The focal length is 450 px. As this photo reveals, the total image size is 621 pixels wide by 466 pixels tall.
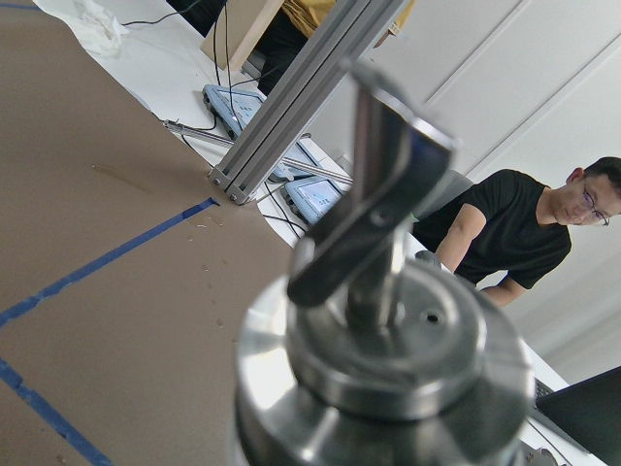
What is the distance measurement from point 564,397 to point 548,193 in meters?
1.013

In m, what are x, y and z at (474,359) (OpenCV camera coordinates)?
(0.048, 0.038, 0.133)

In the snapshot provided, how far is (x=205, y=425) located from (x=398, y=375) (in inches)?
12.59

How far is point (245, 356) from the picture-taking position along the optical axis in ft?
0.480

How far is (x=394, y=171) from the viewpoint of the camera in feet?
0.368

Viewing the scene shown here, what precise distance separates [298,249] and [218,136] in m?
0.810

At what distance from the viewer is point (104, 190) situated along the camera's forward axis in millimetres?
508

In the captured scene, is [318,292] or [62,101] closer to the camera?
[318,292]

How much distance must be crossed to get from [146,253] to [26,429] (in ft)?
0.687

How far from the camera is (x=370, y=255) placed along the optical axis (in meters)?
0.126

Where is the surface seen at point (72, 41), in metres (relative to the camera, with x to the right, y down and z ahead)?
(-0.359, -0.286, 0.671)

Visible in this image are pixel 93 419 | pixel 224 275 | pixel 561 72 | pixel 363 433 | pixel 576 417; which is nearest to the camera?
pixel 363 433

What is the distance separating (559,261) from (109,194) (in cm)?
164.1

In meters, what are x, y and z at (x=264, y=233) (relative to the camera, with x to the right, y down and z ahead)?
(-0.069, 0.003, 0.653)

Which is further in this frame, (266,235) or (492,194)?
(492,194)

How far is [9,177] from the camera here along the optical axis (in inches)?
17.24

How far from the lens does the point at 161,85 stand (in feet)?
3.197

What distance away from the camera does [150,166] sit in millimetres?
589

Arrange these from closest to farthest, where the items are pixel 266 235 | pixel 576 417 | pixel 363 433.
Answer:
1. pixel 363 433
2. pixel 266 235
3. pixel 576 417

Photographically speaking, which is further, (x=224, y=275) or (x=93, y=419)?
(x=224, y=275)

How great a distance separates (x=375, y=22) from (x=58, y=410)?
48.4 centimetres

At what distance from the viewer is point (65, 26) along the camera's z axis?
0.686m

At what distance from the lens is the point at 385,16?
1.650ft
